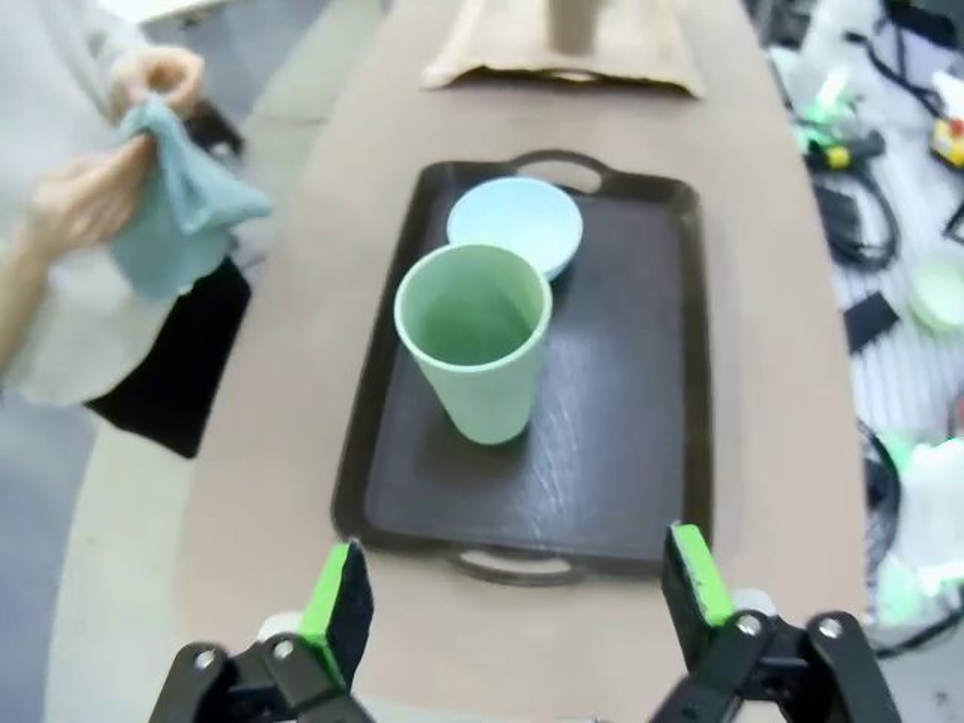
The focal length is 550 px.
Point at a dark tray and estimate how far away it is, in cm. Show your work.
Location: (618, 454)
Opposite edges: (372, 334), (710, 388)
Span in pixels = sqrt((710 - 372)**2 + (388 - 334)**2) = 342 px
True span ~ 28.4 cm
Depth = focal length * true span / span in pixels = 550 * 28.4 / 342 = 45.7 cm
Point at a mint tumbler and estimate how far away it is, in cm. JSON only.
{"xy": [472, 339], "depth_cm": 39.3}
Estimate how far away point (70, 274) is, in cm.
43.2
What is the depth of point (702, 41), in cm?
67.4
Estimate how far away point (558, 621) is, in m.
0.369
